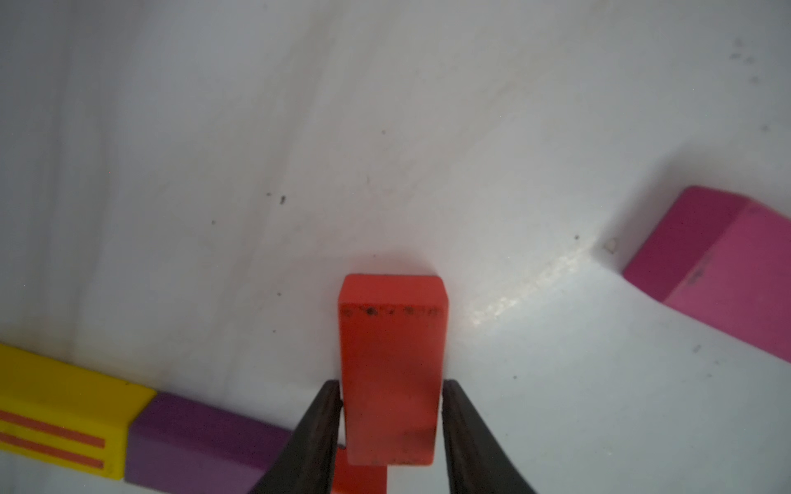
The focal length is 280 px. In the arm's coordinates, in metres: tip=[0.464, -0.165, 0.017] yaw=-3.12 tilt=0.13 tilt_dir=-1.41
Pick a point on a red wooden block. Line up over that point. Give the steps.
Red wooden block: pixel (392, 334)
Spot straight below the gripper: (392, 397)
Error right in the image: about 0.000 m
Error up in the image: about 0.031 m
Image right, in the arm's axes = (cos(yaw), sin(yaw)) = (cos(-3.12), sin(-3.12)) = (-1.000, -0.022)
Image up, in the arm's axes = (-sin(yaw), cos(yaw)) = (0.022, -1.000)
Move = error right * image right + error up * image up = 0.000 * (-1.000, -0.022) + 0.031 * (0.022, -1.000) = (0.001, -0.031) m
Target = tip + move = (0.464, -0.165) + (0.001, -0.031) = (0.465, -0.196) m
Distance to move = sqrt(0.001^2 + (-0.031)^2) = 0.031 m
Already lined up (within 0.02 m)? 0.031 >= 0.02, so no
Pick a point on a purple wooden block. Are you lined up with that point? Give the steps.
Purple wooden block: pixel (200, 441)
Spot straight below the gripper: (392, 397)
Error right in the image: about -0.065 m
Error up in the image: about -0.014 m
Image right, in the arm's axes = (cos(yaw), sin(yaw)) = (cos(-3.12), sin(-3.12)) = (-1.000, -0.022)
Image up, in the arm's axes = (-sin(yaw), cos(yaw)) = (0.022, -1.000)
Move = error right * image right + error up * image up = -0.065 * (-1.000, -0.022) + (-0.014) * (0.022, -1.000) = (0.065, 0.015) m
Target = tip + move = (0.464, -0.165) + (0.065, 0.015) = (0.529, -0.150) m
Distance to move = sqrt(0.065^2 + 0.015^2) = 0.067 m
Lined up (within 0.02 m)? 0.067 >= 0.02, so no
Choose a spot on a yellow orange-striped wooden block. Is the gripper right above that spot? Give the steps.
Yellow orange-striped wooden block: pixel (64, 410)
Spot straight below the gripper: (392, 397)
Error right in the image: about -0.107 m
Error up in the image: about 0.000 m
Image right, in the arm's axes = (cos(yaw), sin(yaw)) = (cos(-3.12), sin(-3.12)) = (-1.000, -0.022)
Image up, in the arm's axes = (-sin(yaw), cos(yaw)) = (0.022, -1.000)
Move = error right * image right + error up * image up = -0.107 * (-1.000, -0.022) + 0.000 * (0.022, -1.000) = (0.107, 0.002) m
Target = tip + move = (0.464, -0.165) + (0.107, 0.002) = (0.571, -0.163) m
Distance to move = sqrt(0.107^2 + 0.002^2) = 0.107 m
Lined up (within 0.02 m)? 0.107 >= 0.02, so no
